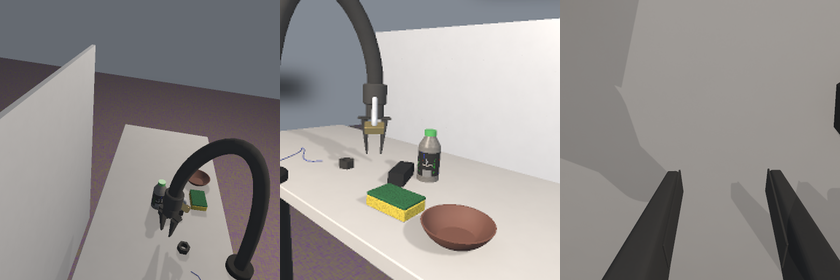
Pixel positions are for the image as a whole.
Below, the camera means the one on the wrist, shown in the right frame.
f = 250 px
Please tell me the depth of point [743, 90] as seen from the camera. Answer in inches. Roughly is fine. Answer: 4
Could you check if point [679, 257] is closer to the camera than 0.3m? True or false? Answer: True
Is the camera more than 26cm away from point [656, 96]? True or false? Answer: False
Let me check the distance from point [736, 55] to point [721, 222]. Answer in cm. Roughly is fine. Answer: 11
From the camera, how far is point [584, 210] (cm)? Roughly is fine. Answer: 16
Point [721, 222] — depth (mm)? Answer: 161
